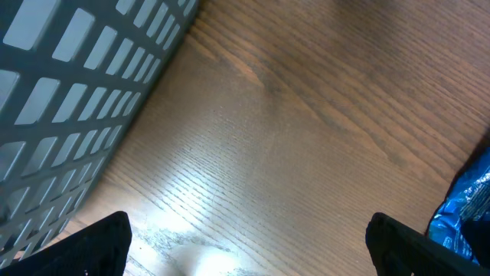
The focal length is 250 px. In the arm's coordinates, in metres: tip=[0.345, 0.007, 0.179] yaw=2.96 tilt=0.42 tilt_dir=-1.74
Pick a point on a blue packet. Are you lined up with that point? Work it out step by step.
Blue packet: at (465, 206)
Going straight down, the gripper lands at: (246, 161)
Gap right in the picture ≈ 0.241 m
Gap up in the picture ≈ -0.044 m
Picture right, in the arm's axes = (cos(yaw), sin(yaw)) = (cos(2.96), sin(2.96)) = (-0.984, 0.181)
Picture up, in the arm's axes = (-sin(yaw), cos(yaw)) = (-0.181, -0.984)
Move = gap right · picture right + gap up · picture up = 0.241 · (-0.984, 0.181) + (-0.044) · (-0.181, -0.984) = (-0.229, 0.087) m
New position = tip + move = (0.345, 0.007) + (-0.229, 0.087) = (0.116, 0.094) m
Distance to move = √((-0.229)² + 0.087²) = 0.245 m
Lined up (within 0.02 m)? 0.245 ≥ 0.02, so no
